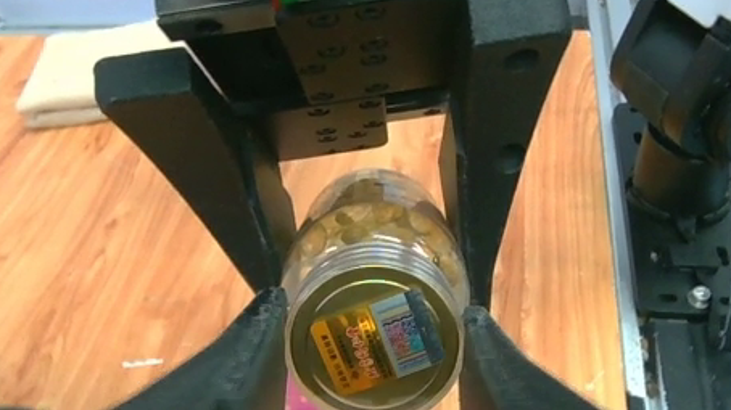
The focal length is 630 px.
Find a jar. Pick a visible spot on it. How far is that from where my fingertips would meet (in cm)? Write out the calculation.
Where the fingertips would meet: pixel (378, 314), depth ≈ 14.9 cm
Jar: pixel (374, 278), depth ≈ 13.4 cm
Ahead = object depth − fingertip depth = 13.4 − 14.9 = -1.5 cm
Right of the fingertips ≈ -0.1 cm
Down from the fingertips ≈ -0.9 cm
Total distance = √(ahead² + right² + down²) = √((-1.5)² + (-0.1)² + (-0.9)²) = 1.8 cm
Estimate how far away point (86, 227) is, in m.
0.484
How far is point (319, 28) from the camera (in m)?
0.135
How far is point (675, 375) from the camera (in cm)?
35.8
